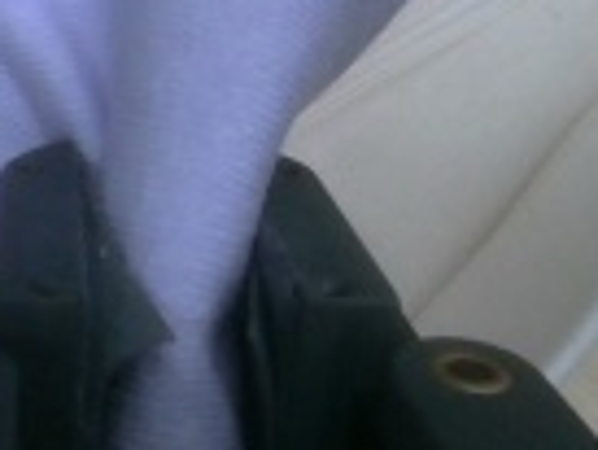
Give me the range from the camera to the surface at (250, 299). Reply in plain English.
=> 90 mm.
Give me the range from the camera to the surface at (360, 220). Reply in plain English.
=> 283 mm.
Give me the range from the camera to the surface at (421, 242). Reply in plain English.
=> 287 mm.
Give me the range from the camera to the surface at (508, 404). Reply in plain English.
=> 72 mm.
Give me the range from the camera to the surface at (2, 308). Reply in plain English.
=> 71 mm.
